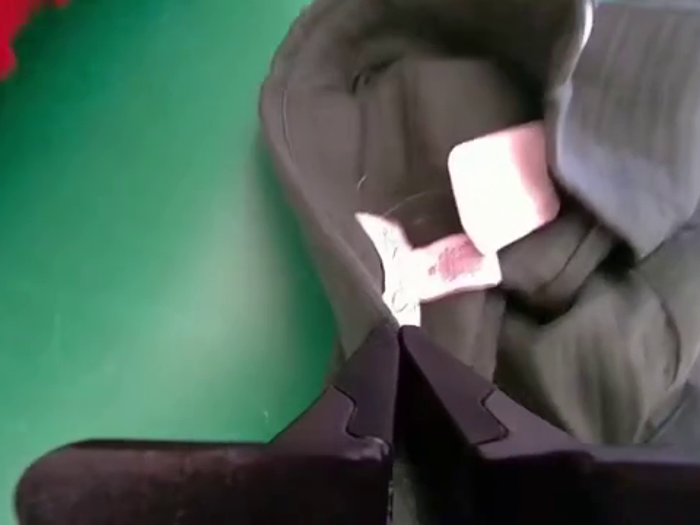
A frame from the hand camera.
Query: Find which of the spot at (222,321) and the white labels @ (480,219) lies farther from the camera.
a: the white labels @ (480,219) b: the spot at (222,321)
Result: b
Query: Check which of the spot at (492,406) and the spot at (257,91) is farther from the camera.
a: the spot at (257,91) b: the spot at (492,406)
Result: a
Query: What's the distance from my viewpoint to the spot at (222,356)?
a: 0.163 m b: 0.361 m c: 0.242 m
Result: a
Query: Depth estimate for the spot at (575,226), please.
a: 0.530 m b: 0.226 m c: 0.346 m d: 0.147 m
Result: d
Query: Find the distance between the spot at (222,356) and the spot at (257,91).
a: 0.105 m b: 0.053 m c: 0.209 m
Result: a
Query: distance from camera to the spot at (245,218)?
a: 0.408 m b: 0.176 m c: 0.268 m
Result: b
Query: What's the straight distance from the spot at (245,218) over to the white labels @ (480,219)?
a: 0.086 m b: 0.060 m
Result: a
